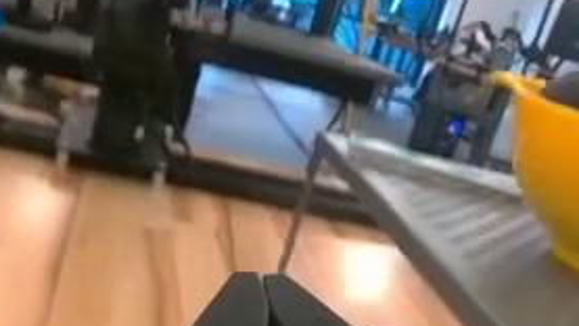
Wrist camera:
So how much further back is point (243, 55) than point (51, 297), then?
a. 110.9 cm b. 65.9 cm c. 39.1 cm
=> b.
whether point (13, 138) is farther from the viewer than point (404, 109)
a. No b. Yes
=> a.
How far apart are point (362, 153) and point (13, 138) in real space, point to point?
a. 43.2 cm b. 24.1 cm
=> a.
